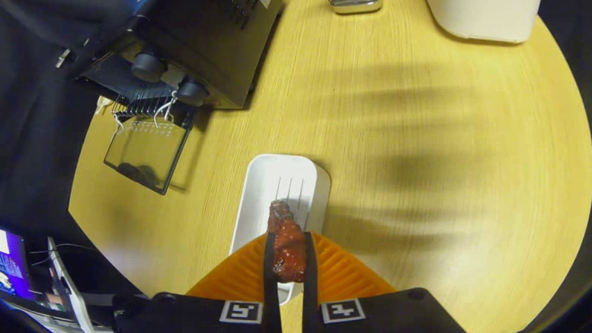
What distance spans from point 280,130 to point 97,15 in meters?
1.00

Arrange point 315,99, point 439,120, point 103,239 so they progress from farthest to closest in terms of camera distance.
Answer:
1. point 103,239
2. point 315,99
3. point 439,120

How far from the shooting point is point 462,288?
0.16 metres

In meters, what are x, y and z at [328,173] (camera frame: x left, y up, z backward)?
(-0.033, -0.008, -0.247)

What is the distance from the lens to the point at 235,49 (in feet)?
0.84

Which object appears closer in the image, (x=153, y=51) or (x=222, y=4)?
(x=153, y=51)

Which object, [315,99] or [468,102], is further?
[315,99]

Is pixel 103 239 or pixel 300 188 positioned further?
pixel 103 239

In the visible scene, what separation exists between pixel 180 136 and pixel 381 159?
0.951 feet

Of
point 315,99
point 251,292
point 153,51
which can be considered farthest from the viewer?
point 315,99

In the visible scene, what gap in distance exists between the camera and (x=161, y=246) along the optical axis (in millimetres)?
341

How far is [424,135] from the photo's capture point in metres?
0.21

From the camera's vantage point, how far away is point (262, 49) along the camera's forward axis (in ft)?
1.00

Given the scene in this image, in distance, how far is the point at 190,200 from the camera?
1.068ft

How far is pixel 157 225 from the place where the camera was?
35.5 centimetres

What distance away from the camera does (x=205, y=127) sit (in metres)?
0.35

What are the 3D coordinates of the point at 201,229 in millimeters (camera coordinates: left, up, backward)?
(122, -99, -304)

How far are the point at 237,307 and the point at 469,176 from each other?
210 millimetres

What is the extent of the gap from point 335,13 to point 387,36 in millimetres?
101

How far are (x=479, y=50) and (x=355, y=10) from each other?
6.91 inches

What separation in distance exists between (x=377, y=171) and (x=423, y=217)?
6.6 centimetres

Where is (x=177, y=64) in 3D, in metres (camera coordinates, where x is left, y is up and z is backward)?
(0.114, 0.108, -0.199)

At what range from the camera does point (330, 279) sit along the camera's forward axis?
0.10 metres
